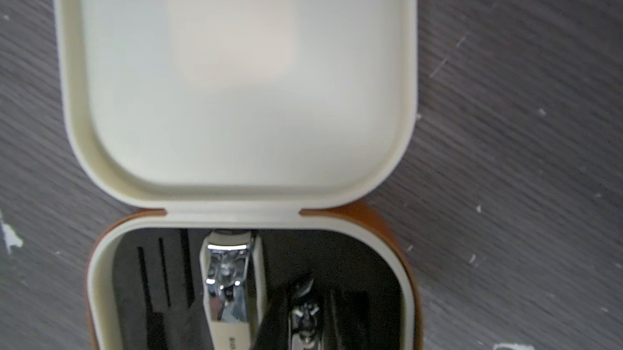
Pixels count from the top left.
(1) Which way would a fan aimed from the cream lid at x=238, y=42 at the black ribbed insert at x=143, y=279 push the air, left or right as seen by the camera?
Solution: Left
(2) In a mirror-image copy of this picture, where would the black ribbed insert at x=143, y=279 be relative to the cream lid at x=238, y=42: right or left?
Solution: Right
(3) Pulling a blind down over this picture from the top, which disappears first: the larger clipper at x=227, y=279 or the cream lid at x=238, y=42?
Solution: The cream lid
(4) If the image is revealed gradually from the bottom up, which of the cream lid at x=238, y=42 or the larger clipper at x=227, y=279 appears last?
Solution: The cream lid
